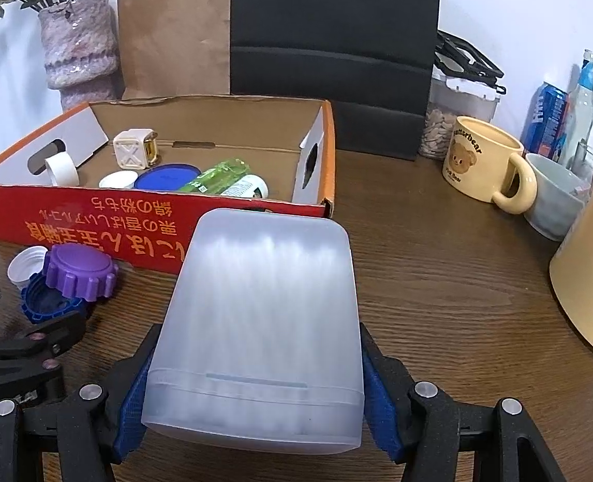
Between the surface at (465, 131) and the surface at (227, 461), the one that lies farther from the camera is the surface at (465, 131).
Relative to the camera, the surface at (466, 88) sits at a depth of 0.327 m.
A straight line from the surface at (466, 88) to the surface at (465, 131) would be 0.070 m long.
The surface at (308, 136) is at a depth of 0.355 m.
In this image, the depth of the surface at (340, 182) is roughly 0.332 m.
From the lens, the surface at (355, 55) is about 0.329 m away.
